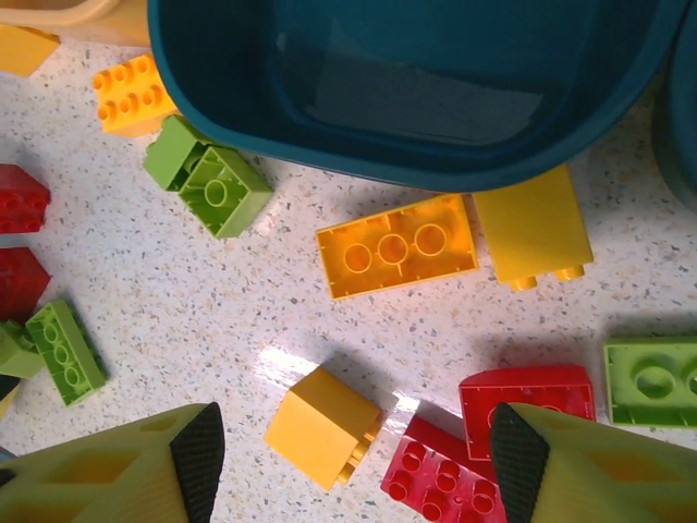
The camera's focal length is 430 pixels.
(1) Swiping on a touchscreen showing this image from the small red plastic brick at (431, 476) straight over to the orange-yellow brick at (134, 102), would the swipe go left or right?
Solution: left
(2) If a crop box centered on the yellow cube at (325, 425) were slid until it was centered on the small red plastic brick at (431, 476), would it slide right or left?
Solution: right
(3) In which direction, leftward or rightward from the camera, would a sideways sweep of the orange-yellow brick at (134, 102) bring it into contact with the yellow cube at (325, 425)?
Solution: rightward
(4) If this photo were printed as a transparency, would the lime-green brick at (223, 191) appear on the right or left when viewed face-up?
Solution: left
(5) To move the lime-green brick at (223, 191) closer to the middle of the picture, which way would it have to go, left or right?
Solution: right
